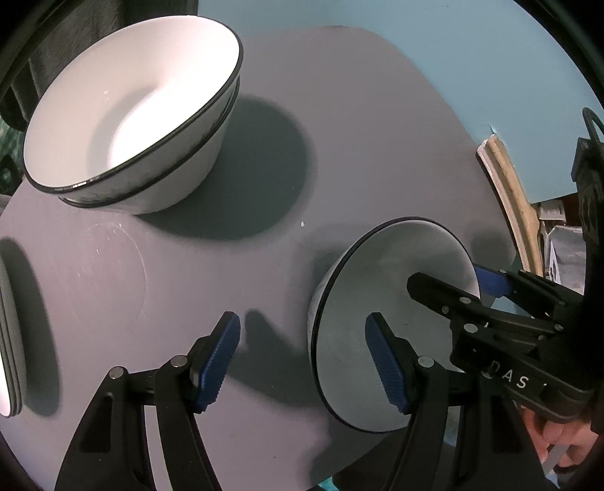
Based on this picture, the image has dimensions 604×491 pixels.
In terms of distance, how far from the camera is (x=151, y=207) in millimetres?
104

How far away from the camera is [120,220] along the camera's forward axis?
121mm

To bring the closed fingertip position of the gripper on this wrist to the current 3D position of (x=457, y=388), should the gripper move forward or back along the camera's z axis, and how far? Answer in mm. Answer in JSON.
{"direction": "back", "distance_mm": 72}

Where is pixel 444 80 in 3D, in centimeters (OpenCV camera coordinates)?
(18.9, -22.8, 19.2)

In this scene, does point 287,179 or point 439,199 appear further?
point 439,199

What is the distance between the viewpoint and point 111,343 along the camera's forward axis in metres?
0.110

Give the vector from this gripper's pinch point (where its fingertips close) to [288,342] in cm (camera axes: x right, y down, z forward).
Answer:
(-0.8, 2.3, 1.3)

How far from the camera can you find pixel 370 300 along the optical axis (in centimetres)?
14.9

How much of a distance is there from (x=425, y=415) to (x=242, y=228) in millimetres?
136

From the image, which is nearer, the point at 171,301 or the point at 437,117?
the point at 171,301

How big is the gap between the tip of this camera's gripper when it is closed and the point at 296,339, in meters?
0.026

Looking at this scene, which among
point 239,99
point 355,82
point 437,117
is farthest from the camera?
point 437,117

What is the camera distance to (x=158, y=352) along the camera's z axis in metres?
0.120

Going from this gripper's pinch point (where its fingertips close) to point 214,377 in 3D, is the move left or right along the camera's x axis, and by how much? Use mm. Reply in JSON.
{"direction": "left", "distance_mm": 32}

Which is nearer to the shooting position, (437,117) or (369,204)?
(369,204)

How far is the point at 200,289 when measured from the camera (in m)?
0.133

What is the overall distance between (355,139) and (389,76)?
0.133 metres

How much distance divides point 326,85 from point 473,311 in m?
0.212

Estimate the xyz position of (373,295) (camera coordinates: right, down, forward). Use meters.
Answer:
(0.050, 0.028, 0.150)

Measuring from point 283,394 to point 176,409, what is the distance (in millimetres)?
106

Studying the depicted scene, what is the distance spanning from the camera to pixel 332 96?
171 millimetres

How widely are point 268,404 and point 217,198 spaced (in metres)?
0.143

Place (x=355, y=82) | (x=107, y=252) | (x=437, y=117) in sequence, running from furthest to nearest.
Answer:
(x=437, y=117), (x=355, y=82), (x=107, y=252)

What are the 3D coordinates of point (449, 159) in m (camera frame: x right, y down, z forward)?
(0.168, -0.107, 0.205)

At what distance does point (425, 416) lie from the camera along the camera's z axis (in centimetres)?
4.6

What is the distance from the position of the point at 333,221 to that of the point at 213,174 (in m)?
0.089

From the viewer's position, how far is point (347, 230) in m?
0.162
